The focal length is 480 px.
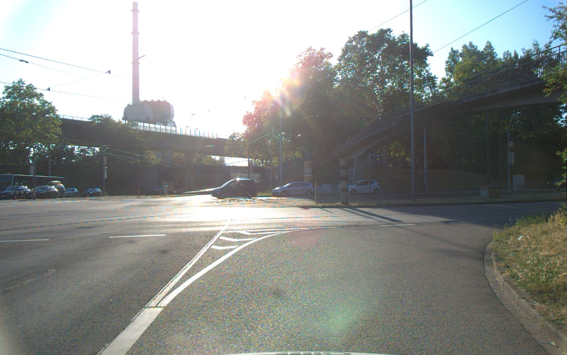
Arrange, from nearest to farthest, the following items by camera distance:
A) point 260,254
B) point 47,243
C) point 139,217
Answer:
point 260,254 → point 47,243 → point 139,217

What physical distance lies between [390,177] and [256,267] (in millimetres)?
62497

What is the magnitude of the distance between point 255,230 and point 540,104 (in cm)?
2092

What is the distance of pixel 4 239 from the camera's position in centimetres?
1251

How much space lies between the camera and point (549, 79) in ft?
38.2

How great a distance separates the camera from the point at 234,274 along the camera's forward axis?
7.77 metres

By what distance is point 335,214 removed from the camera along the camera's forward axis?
2090 cm

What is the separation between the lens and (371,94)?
72679 millimetres

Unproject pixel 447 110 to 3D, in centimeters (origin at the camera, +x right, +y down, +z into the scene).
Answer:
(1218, -469, 3648)

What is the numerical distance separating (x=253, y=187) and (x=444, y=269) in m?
35.8

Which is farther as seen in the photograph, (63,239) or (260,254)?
(63,239)

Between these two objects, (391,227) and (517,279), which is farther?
(391,227)

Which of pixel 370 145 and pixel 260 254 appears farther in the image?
pixel 370 145

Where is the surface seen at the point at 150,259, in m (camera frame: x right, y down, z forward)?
(-2.69, 1.58, 9.33)

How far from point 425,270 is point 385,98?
6040 centimetres

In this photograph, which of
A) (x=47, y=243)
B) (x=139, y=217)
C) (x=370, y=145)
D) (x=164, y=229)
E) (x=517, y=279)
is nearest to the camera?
(x=517, y=279)

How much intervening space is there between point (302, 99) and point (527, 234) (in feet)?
204

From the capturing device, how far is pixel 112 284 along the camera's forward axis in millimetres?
7082

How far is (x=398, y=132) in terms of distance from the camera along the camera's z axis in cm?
4815

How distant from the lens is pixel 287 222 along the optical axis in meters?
17.5

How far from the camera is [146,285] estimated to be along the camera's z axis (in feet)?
23.4

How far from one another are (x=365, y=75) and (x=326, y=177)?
49.3 ft

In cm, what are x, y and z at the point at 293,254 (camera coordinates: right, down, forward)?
(10, 159, 998)
